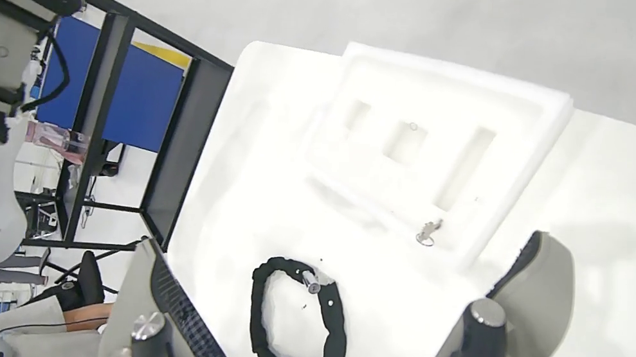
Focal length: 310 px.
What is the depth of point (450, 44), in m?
1.03
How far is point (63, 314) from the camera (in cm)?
87.8
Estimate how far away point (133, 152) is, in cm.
270.0
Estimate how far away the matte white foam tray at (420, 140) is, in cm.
36.1
